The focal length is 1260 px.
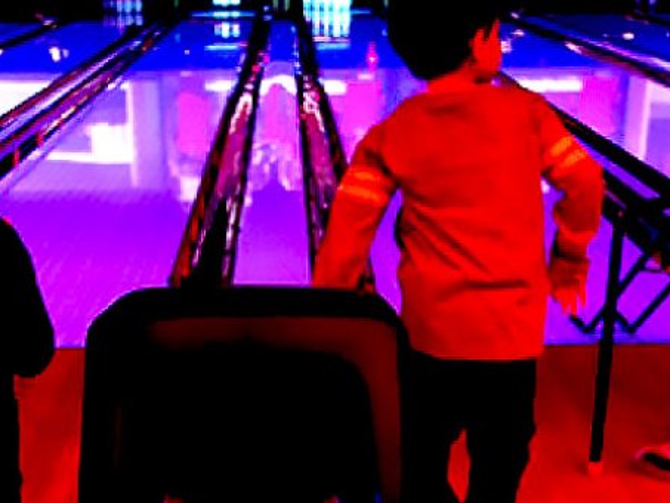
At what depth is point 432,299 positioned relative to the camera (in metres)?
2.02

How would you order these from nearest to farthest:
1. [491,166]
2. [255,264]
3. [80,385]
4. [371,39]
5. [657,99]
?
[491,166] → [80,385] → [255,264] → [657,99] → [371,39]

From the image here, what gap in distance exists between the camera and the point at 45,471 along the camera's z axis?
2.79 metres

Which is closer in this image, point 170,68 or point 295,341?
point 295,341

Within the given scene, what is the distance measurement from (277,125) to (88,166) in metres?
1.28

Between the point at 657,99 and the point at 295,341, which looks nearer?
the point at 295,341

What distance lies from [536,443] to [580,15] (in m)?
10.2

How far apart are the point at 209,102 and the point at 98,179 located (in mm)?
1943

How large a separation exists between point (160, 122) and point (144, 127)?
6.4 inches

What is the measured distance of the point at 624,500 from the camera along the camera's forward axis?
2684 mm

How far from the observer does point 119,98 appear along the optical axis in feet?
25.6

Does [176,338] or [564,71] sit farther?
[564,71]

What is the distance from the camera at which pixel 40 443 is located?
2929mm

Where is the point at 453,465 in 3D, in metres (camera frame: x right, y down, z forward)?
(0.27, 0.49, 2.86)

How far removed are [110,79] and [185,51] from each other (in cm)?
154

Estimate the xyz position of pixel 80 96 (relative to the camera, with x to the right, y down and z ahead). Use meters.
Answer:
(-1.59, -0.97, 7.85)

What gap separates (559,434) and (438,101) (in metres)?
1.31

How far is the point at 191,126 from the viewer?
22.1 ft

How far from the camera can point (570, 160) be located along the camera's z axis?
2.02m

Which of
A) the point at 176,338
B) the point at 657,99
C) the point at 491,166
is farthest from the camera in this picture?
the point at 657,99

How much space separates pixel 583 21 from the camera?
12.1 meters

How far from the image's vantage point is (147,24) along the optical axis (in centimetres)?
1178

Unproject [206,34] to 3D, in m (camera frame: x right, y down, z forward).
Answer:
(-1.12, -1.88, 11.00)
